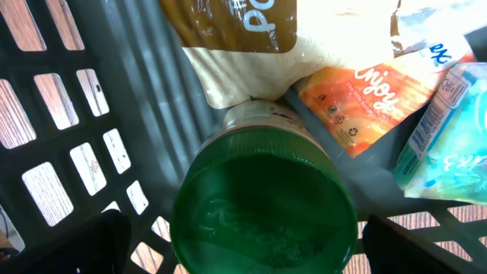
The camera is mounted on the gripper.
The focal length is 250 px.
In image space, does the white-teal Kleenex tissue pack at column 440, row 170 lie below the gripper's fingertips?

no

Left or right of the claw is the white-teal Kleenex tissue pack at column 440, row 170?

right

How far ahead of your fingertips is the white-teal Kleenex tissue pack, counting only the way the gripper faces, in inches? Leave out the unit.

1.4

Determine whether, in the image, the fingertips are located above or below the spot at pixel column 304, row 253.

above

